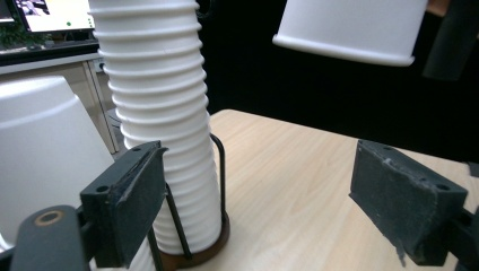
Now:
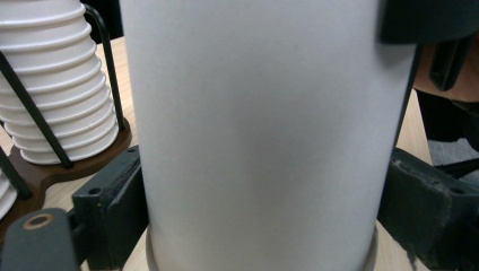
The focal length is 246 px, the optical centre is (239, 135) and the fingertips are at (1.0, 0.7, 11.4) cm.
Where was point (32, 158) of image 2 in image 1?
[165, 248]
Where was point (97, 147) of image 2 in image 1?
[209, 241]
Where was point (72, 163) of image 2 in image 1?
[191, 255]
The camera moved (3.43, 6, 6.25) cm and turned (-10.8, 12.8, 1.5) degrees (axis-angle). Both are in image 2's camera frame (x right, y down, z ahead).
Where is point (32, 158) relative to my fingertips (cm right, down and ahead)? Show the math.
In image 1: (165, 248)
Lens distortion: small
With the camera's turn undone = (165, 248) rotated by (10.8, -12.8, -1.5) degrees = (110, 206)
Parallax in x = 110 - 32 = 78 px
Pixels from centre = 110 - 239 = -129 px
Depth = (focal length * move right - pixels from centre * move ahead) / parallax = (246 * 3.43 - (-129) * 6.25) / 78 = (843.78 - (-806.25)) / 78 = 1650.03 / 78 = 21.2 cm
Right of the camera: about -18.1 cm
Down from the camera: about 2.0 cm
Offset = (right, down, depth) - fingertips = (-18.1, 2.0, 21.2) - (1.0, 0.7, 11.4) = (-19.1, 1.3, 9.8) cm
Between the fingers? no
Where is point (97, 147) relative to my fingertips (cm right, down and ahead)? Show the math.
In image 1: (209, 241)
Lens distortion: small
With the camera's turn undone = (209, 241) rotated by (10.8, -12.8, -1.5) degrees = (157, 195)
Parallax in x = 157 - 97 = 60 px
Pixels from centre = 157 - 239 = -82 px
Depth = (focal length * move right - pixels from centre * move ahead) / parallax = (246 * 3.43 - (-82) * 6.25) / 60 = (843.78 - (-512.5)) / 60 = 1356.28 / 60 = 22.6 cm
Right of the camera = (x - centre x) * depth / focal length = (97 - 239) * 22.6 / 246 = -13.0 cm
Down from the camera = (y - centre y) * depth / focal length = (147 - 135) * 22.6 / 246 = 1.1 cm
Offset = (right, down, depth) - fingertips = (-13.0, 1.1, 22.6) - (1.0, 0.7, 11.4) = (-14.0, 0.4, 11.2) cm
Between the fingers? no
